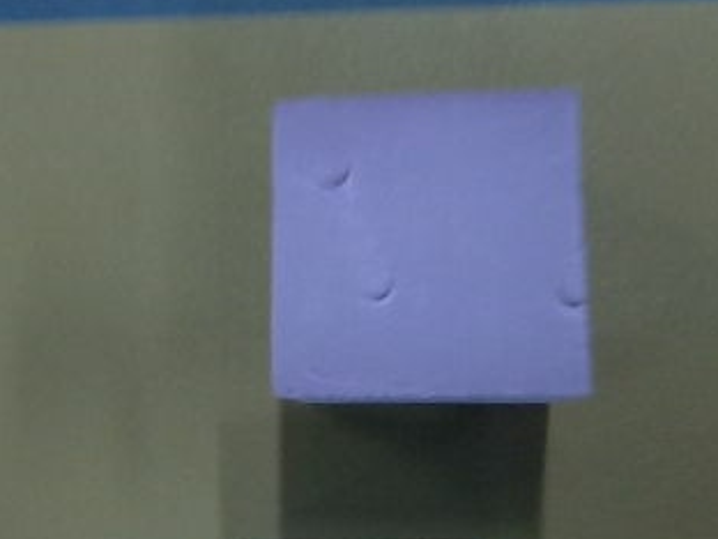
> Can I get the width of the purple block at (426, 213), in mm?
About 61 mm, judging by the image.
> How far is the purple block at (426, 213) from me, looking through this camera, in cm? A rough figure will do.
21 cm or so.
